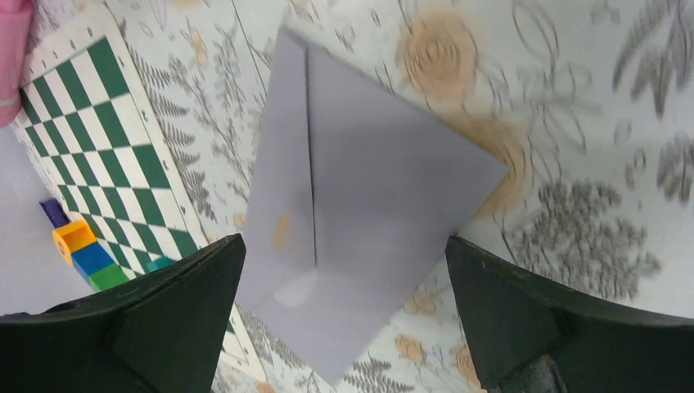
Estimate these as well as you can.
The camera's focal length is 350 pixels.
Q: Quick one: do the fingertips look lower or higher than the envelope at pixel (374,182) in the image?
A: Lower.
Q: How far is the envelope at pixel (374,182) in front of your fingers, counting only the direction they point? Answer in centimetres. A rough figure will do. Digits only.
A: 3
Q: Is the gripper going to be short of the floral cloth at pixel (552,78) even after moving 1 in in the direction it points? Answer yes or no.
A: No.
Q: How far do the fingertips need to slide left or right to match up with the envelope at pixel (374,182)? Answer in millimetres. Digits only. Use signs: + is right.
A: 14
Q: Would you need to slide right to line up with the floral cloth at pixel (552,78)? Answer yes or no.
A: Yes.
